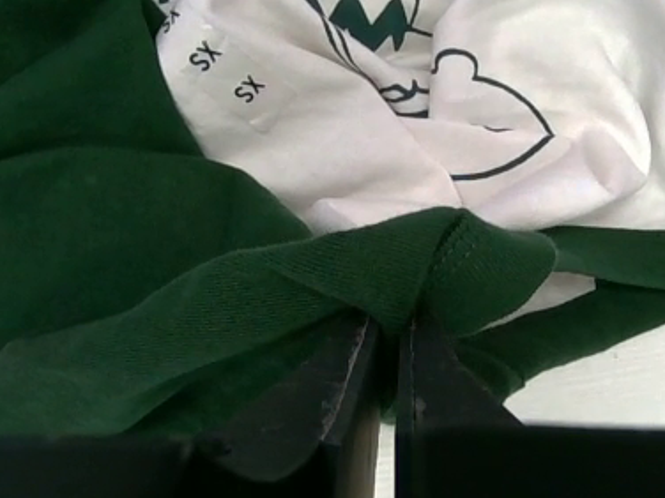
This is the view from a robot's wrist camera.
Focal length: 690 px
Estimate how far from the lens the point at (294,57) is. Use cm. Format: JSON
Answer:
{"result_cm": 23.9}
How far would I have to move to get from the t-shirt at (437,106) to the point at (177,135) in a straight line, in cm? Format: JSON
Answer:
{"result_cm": 9.2}
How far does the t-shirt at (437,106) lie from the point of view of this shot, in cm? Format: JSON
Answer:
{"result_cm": 25.0}
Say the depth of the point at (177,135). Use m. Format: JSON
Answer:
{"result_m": 0.243}
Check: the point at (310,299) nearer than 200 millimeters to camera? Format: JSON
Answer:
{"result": true}
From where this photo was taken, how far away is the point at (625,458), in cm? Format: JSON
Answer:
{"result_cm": 3.2}
